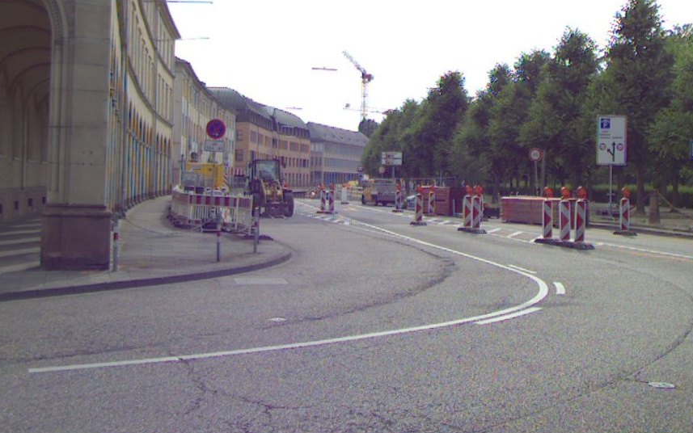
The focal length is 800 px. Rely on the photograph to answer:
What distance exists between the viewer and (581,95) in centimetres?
4258

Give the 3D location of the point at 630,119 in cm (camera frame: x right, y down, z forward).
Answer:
(1401, -462, 3915)

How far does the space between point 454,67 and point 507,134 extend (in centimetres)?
2270

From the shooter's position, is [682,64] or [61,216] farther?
[682,64]

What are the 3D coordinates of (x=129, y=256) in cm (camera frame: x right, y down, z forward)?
(-368, 64, 1352)

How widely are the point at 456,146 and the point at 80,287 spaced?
59593 millimetres

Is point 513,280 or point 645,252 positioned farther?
point 645,252

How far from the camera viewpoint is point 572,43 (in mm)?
47449

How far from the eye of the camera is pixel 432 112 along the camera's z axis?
2943 inches

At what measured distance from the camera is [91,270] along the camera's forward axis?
459 inches

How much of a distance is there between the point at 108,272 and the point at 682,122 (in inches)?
1153

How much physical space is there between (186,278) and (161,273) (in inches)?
16.3

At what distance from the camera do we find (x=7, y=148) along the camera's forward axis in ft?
80.4

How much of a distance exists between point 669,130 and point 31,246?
29.1 m

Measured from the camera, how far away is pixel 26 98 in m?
28.6

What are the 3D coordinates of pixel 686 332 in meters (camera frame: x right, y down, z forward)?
(3.38, 1.10, 8.01)

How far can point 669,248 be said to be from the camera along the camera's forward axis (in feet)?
61.6

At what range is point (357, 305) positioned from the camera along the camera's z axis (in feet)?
31.2

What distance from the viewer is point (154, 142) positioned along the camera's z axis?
6013 cm

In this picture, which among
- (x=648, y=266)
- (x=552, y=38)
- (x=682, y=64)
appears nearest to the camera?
(x=648, y=266)

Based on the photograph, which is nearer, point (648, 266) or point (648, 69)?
point (648, 266)

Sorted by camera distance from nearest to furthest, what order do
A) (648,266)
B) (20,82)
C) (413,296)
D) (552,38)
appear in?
(413,296) < (648,266) < (20,82) < (552,38)

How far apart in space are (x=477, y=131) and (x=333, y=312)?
5280 centimetres
